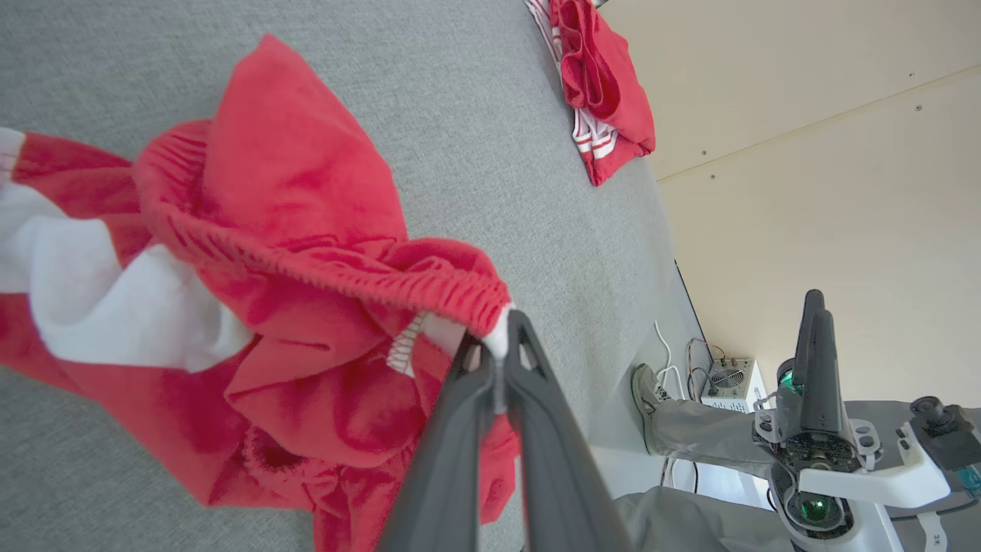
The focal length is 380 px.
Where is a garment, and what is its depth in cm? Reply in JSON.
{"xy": [230, 301], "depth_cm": 9.9}
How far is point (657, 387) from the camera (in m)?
1.10
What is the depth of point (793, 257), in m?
1.24
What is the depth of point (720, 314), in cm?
149.0
